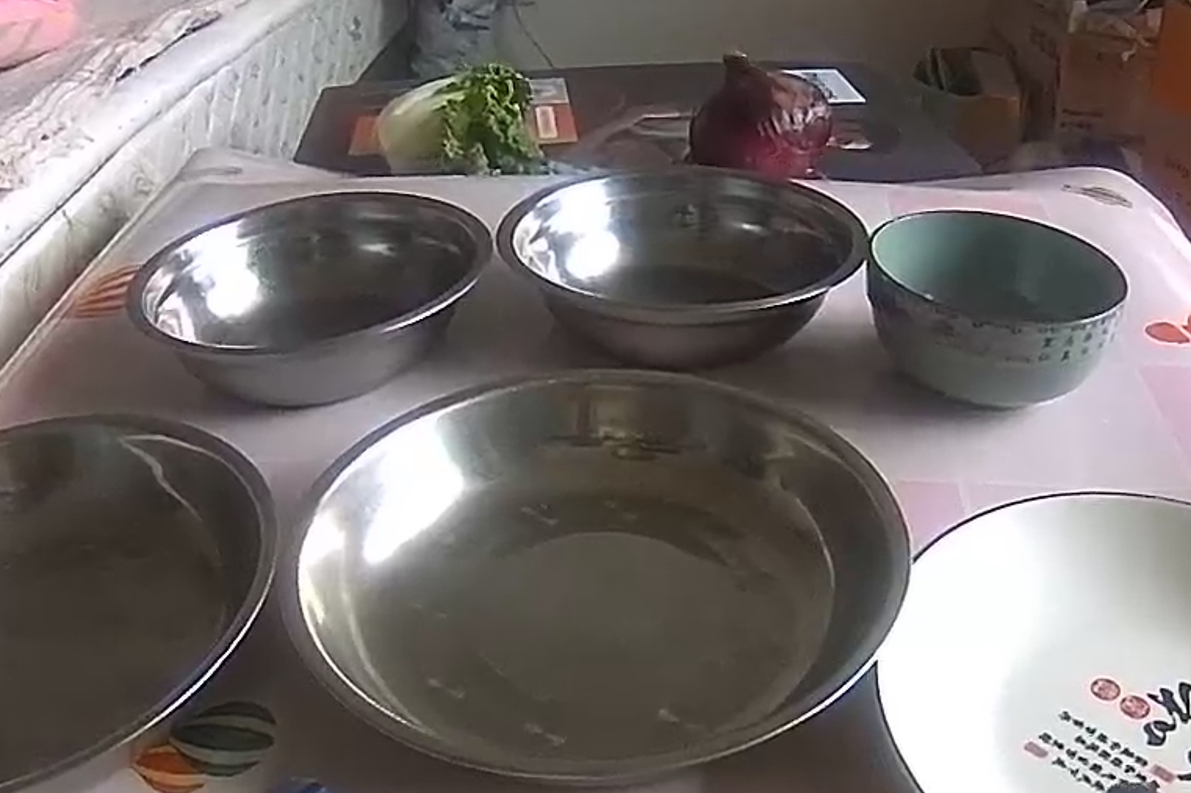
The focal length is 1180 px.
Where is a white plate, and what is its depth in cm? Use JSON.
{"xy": [1079, 643], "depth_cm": 36.7}
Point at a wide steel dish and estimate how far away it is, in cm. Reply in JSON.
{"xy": [687, 269], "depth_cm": 58.0}
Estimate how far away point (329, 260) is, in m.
0.538
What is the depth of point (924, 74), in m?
1.825
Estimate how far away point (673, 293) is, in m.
0.565
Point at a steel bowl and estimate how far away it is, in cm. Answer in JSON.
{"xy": [575, 573], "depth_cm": 40.2}
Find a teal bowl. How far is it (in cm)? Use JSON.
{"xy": [1008, 346], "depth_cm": 45.1}
